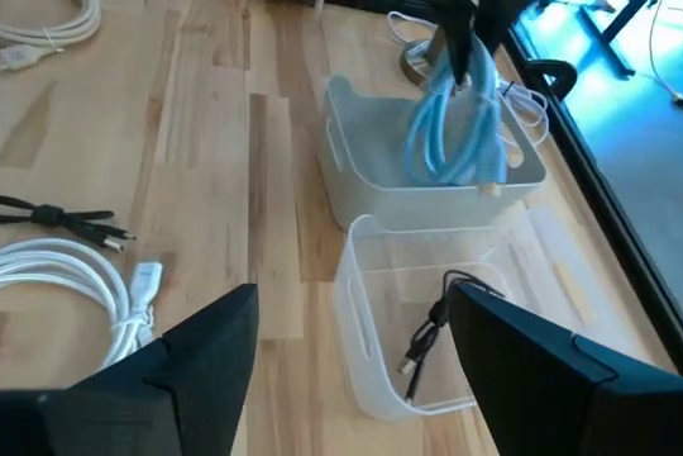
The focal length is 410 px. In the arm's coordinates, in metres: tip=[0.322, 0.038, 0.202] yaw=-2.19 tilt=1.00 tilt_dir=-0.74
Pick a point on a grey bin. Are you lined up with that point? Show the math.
Grey bin: pixel (371, 189)
Where the gripper would land if lowered straight down: (279, 436)
Gap right in the image: about 0.053 m
Gap up in the image: about 0.162 m
Image right, in the arm's axes = (cos(yaw), sin(yaw)) = (cos(-2.19), sin(-2.19)) = (-0.580, -0.814)
Image up, in the arm's axes = (-sin(yaw), cos(yaw)) = (0.814, -0.580)
Move = gap right * image right + gap up * image up = 0.053 * (-0.580, -0.814) + 0.162 * (0.814, -0.580) = (0.101, -0.137) m
Target = tip + move = (0.322, 0.038) + (0.101, -0.137) = (0.423, -0.099) m
Distance to move = sqrt(0.101^2 + (-0.137)^2) = 0.170 m
Lined up (within 0.02 m)? 0.170 >= 0.02, so no
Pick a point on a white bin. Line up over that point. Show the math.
White bin: pixel (396, 261)
Where the gripper would land if lowered straight down: (279, 436)
Gap right in the image: about 0.099 m
Gap up in the image: about 0.149 m
Image right, in the arm's axes = (cos(yaw), sin(yaw)) = (cos(-2.19), sin(-2.19)) = (-0.580, -0.814)
Image up, in the arm's axes = (-sin(yaw), cos(yaw)) = (0.814, -0.580)
Move = gap right * image right + gap up * image up = 0.099 * (-0.580, -0.814) + 0.149 * (0.814, -0.580) = (0.064, -0.167) m
Target = tip + move = (0.322, 0.038) + (0.064, -0.167) = (0.386, -0.129) m
Distance to move = sqrt(0.064^2 + (-0.167)^2) = 0.179 m
Lined up already (within 0.02 m)? 0.179 >= 0.02, so no
